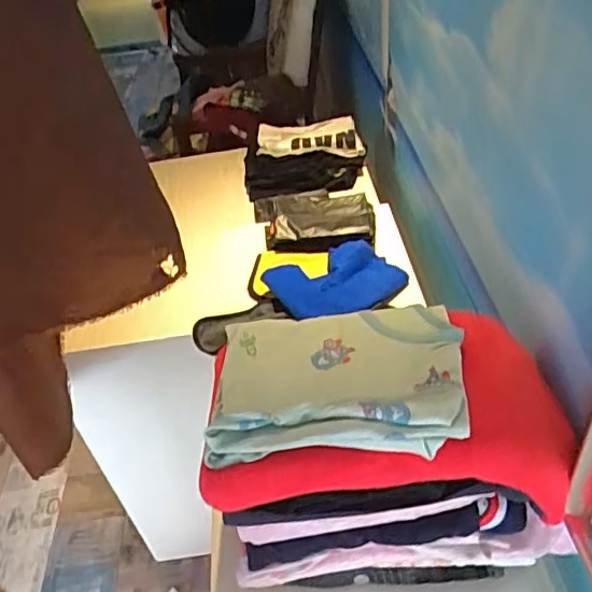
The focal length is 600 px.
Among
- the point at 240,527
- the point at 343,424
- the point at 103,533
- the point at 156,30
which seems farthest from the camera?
the point at 156,30

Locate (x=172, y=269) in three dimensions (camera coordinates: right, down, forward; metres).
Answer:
(-0.109, -0.023, 0.531)

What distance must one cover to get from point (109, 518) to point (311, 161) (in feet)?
3.10

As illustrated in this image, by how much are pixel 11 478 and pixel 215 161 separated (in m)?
0.96

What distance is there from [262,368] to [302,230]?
1.162ft

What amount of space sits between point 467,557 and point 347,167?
67.0 centimetres

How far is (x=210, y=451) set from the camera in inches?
18.28

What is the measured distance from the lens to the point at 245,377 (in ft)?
1.73

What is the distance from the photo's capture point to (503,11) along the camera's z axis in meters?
0.53

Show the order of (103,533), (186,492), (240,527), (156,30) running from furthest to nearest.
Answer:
(156,30), (103,533), (186,492), (240,527)

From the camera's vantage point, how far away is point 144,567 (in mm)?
1295

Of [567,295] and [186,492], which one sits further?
[186,492]

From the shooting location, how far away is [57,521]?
54.22 inches

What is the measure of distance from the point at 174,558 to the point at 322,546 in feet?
3.01

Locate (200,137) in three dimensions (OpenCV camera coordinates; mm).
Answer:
(-205, -341, 1287)

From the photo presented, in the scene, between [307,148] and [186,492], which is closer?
[307,148]

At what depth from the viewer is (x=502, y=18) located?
1.774ft

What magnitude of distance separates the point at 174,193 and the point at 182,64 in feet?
1.27

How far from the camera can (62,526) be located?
1.35 m

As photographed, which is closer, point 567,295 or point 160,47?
point 567,295

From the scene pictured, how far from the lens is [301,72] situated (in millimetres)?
1349

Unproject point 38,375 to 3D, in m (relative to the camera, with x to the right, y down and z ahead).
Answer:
(-0.249, 0.076, 0.577)

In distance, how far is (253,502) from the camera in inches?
18.06
